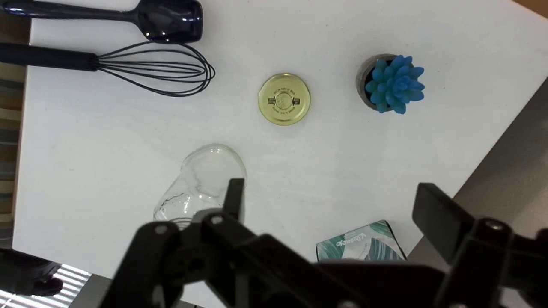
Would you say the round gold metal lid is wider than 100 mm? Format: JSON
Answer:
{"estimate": false}
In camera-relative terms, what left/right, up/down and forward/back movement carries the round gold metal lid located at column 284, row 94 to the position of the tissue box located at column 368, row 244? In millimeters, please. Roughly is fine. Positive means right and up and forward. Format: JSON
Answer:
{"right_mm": 123, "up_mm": -206, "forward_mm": 58}
